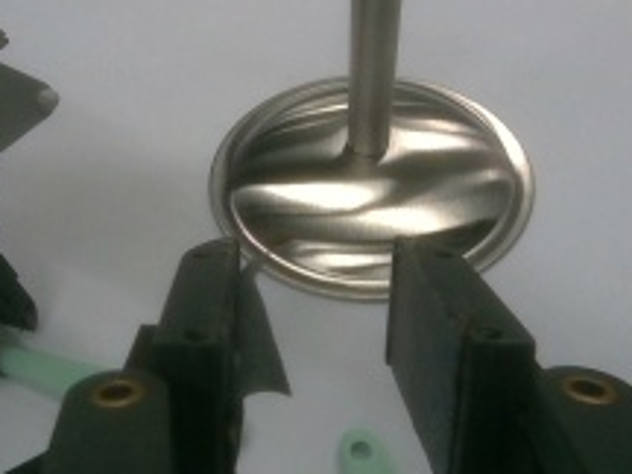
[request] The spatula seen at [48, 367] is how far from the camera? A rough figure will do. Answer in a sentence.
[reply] The spatula seen at [48, 367] has a depth from the camera of 9in.
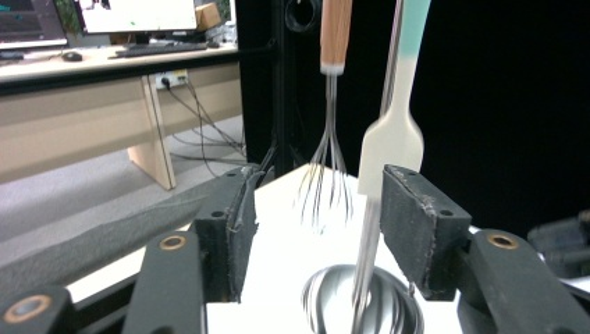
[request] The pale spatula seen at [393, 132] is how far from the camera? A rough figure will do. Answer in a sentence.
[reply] The pale spatula seen at [393, 132] has a depth from the camera of 8in.
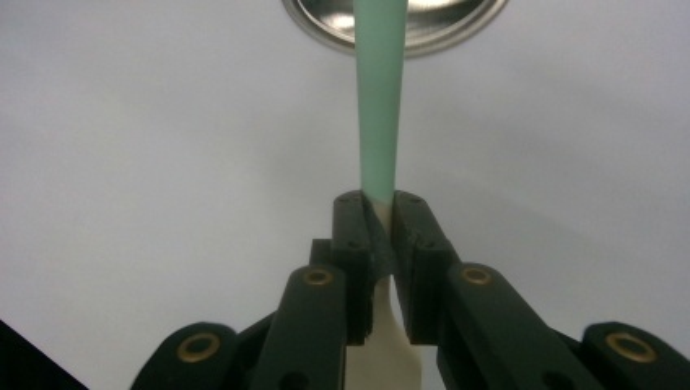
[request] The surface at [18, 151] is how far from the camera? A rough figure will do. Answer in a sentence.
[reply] The surface at [18, 151] has a depth from the camera of 8in.
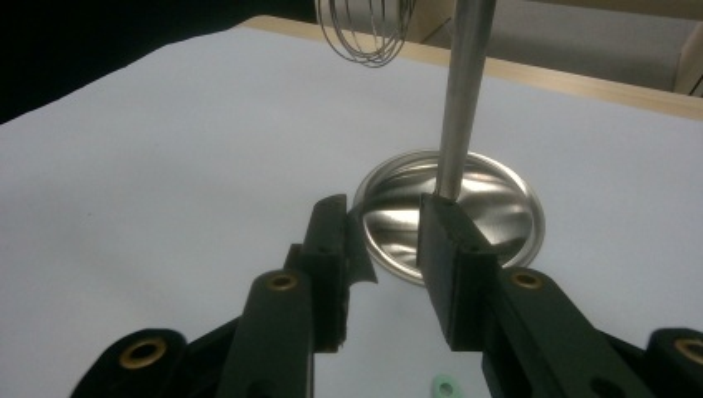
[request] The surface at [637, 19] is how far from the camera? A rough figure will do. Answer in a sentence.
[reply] The surface at [637, 19] has a depth from the camera of 72in.
